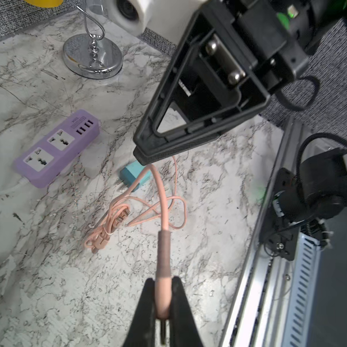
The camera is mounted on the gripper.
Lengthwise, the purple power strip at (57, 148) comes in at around 15.7 cm.
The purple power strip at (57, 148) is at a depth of 33.3 cm.
